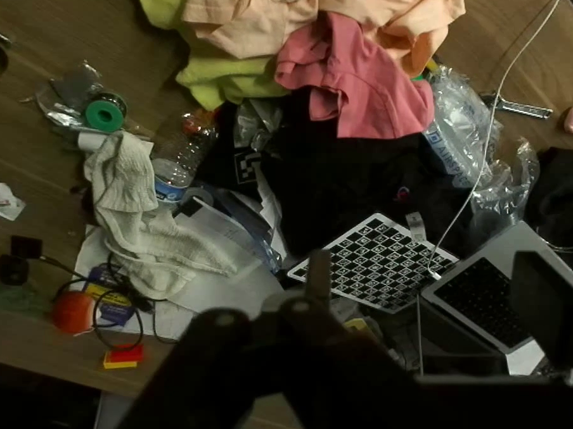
depth from camera, the peach cloth located at (244,14) vs the off-white textured towel located at (163,250): closer
depth from camera, the silver laptop vs the peach cloth located at (244,14): farther
To reach the yellow-green cloth located at (222,78), the pink cloth located at (332,61) would have to move horizontally in the image, toward the left.
Looking at the image, the yellow-green cloth located at (222,78) is positioned relative to the off-white textured towel located at (163,250) in this vertical direction: up.
